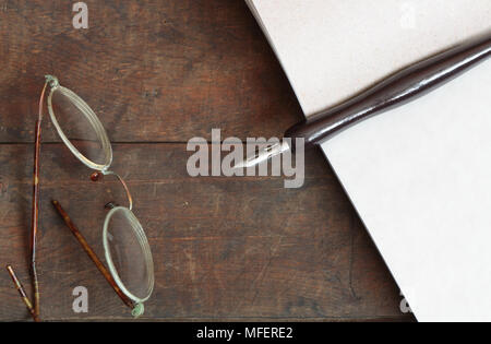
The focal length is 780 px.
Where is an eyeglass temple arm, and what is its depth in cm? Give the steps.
Location: (92, 254)
Opposite edges: (52, 201), (132, 308)
Size in pixels = √((132 - 52)² + (308 - 201)²) = 134 px
Physical size ≈ 6.2 cm
Distance = focal length · physical size / size in pixels = 780 · 6.2 / 134 = 36.1 cm
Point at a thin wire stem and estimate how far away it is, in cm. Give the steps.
Location: (35, 204)
Opposite edges: (35, 313), (46, 82)
Size in pixels = √((46 - 35)² + (313 - 82)²) = 231 px
Physical size ≈ 10.7 cm
Distance = focal length · physical size / size in pixels = 780 · 10.7 / 231 = 36.1 cm
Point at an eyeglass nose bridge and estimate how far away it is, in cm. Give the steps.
Location: (119, 178)
Opposite edges: (95, 172), (132, 198)
Size in pixels = √((132 - 95)² + (198 - 172)²) = 45 px
Physical size ≈ 2.1 cm
Distance = focal length · physical size / size in pixels = 780 · 2.1 / 45 = 36.4 cm
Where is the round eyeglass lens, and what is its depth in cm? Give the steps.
Location: (129, 253)
Opposite edges: (115, 208), (142, 301)
Size in pixels = √((142 - 115)² + (301 - 208)²) = 97 px
Physical size ≈ 4.4 cm
Distance = focal length · physical size / size in pixels = 780 · 4.4 / 97 = 35.4 cm
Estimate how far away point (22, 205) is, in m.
0.37
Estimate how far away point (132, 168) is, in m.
0.37
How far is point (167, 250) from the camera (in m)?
0.37
